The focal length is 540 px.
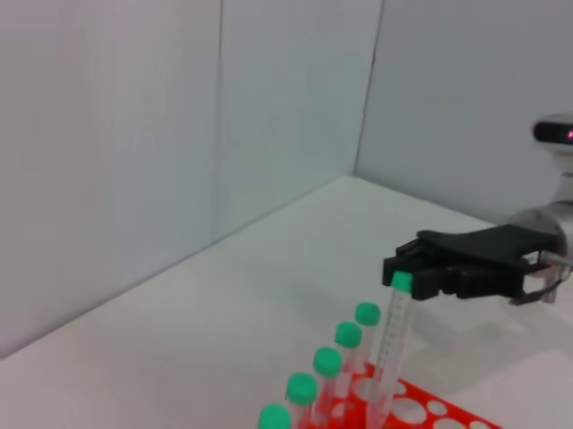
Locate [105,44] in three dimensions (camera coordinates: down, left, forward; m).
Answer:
(-0.152, 0.154, 0.483)

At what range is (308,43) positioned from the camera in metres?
0.728

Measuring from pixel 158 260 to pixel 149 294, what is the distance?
4.4 cm

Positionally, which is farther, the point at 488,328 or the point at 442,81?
the point at 442,81

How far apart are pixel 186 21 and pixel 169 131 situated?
115mm

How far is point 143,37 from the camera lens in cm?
51.3

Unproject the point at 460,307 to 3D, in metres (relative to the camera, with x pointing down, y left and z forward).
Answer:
(0.112, -0.223, 0.680)

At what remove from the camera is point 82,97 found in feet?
1.599

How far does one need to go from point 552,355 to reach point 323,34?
0.493 meters

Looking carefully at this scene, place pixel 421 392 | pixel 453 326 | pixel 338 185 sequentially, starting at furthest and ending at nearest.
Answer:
1. pixel 338 185
2. pixel 453 326
3. pixel 421 392

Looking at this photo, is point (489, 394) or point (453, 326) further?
point (453, 326)

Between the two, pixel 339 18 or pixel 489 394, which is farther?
pixel 339 18

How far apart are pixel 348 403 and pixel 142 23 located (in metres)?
0.385

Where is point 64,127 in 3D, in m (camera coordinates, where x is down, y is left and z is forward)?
(-0.079, 0.190, 0.484)

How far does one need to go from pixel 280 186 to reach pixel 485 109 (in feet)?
1.103

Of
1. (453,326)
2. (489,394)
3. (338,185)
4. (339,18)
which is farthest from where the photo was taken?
(338,185)

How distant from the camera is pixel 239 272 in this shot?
0.693 metres

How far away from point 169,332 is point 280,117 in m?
0.329

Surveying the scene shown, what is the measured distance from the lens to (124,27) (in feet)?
1.615

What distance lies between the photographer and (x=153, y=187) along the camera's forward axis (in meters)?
0.603

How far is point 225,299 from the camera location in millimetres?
642

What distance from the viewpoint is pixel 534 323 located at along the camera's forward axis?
0.668 m

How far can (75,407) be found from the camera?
0.486 meters
